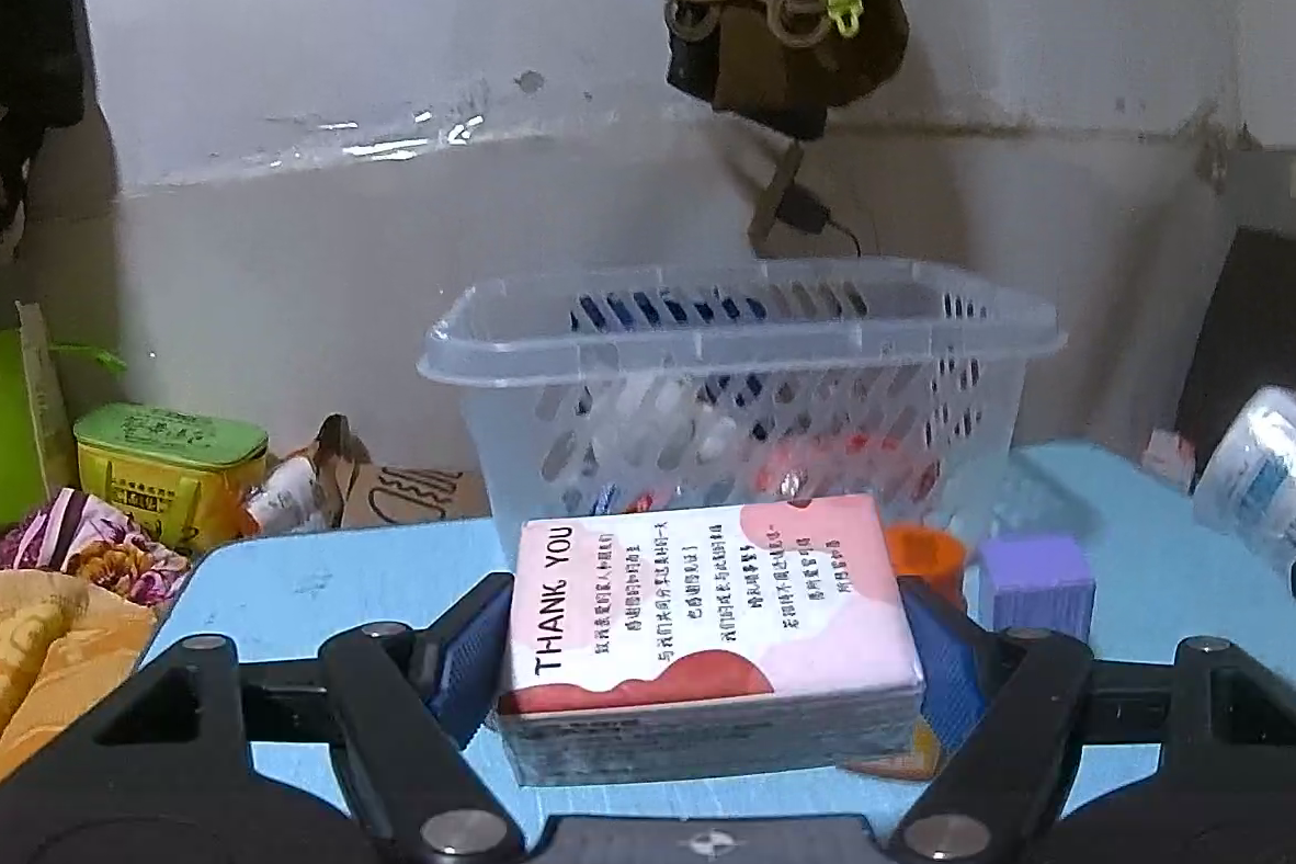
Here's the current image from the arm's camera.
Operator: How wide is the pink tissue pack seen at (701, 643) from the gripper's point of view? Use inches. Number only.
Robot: 2.5
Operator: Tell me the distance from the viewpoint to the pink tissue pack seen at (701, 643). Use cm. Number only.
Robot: 12.3
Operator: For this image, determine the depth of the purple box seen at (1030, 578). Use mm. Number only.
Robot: 268
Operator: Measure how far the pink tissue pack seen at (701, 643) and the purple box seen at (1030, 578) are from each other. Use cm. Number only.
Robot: 18.7
